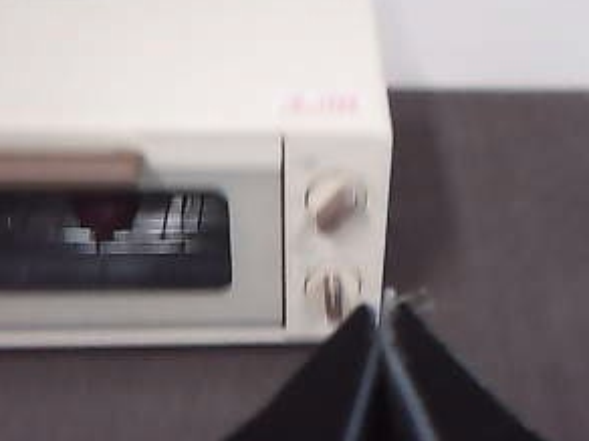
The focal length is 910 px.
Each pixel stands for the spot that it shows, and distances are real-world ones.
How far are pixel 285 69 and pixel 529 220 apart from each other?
31.2cm

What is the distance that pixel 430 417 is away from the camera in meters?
0.096

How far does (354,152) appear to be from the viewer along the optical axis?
1.730ft

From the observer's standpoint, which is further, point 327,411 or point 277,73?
point 277,73

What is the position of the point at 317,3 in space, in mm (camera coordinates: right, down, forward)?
(16, -158, 650)

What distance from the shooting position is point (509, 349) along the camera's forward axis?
0.670 meters

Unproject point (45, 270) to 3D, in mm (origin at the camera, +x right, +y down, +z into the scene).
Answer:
(-155, 31, 595)

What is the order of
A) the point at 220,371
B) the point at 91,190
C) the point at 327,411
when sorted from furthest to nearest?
the point at 220,371
the point at 91,190
the point at 327,411

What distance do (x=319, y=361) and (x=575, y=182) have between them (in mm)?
766

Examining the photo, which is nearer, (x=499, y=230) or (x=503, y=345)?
(x=503, y=345)

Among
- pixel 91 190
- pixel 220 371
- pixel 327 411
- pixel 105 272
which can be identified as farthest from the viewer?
pixel 220 371

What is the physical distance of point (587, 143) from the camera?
878mm

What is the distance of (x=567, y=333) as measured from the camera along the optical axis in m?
0.681

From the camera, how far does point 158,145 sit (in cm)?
52.8

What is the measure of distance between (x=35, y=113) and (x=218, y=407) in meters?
0.230

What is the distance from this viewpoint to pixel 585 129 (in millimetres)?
898

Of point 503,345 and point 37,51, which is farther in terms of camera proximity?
point 503,345

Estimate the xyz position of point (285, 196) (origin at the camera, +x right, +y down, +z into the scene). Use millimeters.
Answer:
(-5, -15, 551)

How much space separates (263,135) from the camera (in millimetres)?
522

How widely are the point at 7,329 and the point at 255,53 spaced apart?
0.799ft

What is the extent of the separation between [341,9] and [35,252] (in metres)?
0.265

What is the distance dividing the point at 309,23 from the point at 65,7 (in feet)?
0.547

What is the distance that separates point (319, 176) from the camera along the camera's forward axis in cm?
54.0
